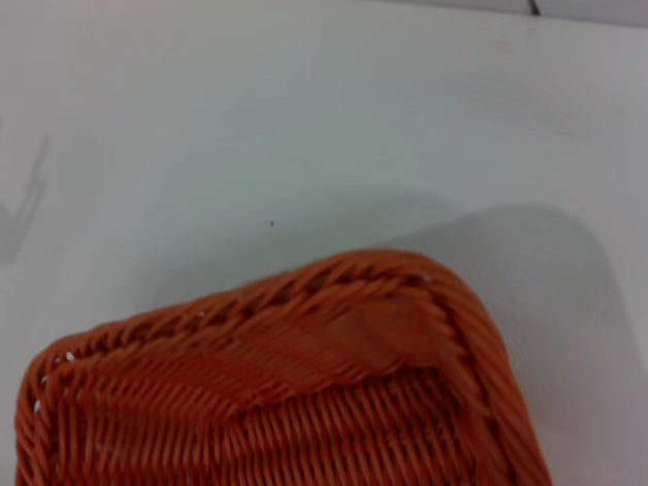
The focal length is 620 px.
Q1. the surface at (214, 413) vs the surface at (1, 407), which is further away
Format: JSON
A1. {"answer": "surface at (1, 407)"}

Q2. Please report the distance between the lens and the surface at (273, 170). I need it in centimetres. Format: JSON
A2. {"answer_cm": 33.2}

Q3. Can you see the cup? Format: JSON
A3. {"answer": false}

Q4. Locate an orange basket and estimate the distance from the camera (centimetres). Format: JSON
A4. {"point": [301, 409], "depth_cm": 28.3}

